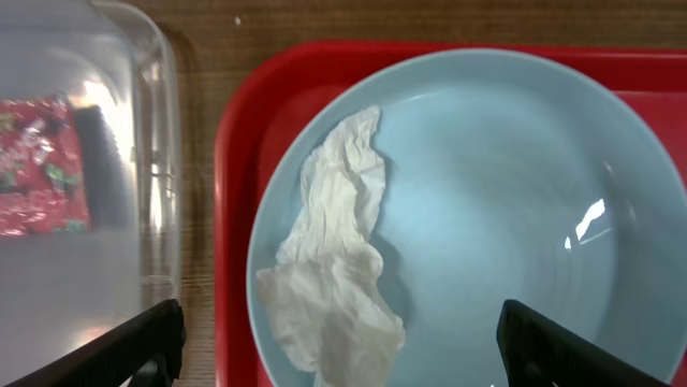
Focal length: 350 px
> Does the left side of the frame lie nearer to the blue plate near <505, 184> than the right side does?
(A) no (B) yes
A
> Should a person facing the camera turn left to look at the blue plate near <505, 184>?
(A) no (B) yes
B
